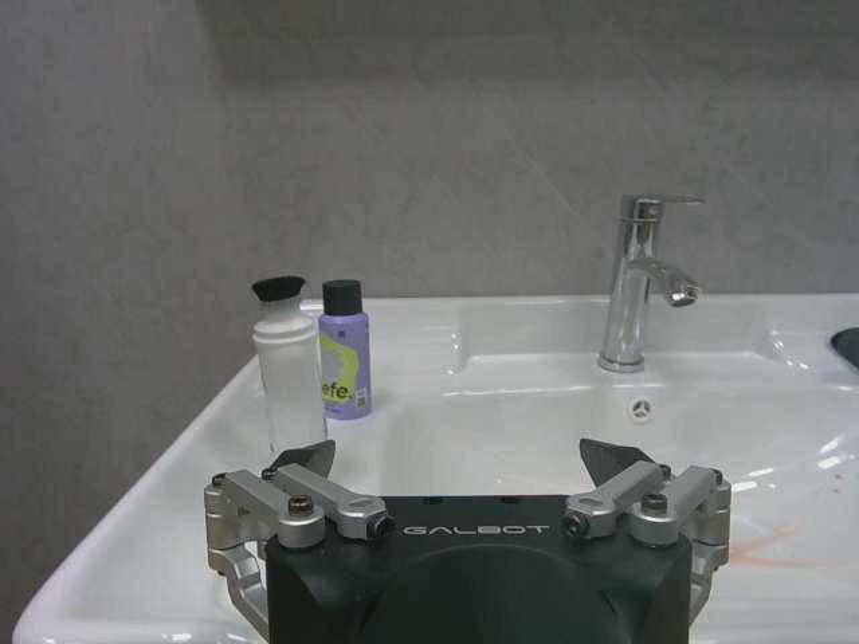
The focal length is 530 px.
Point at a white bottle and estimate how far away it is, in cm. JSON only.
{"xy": [285, 364], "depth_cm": 33.1}
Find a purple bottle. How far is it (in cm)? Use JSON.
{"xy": [345, 349], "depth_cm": 45.3}
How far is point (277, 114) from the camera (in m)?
0.581
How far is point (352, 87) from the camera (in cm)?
57.4
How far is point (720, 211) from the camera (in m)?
0.616
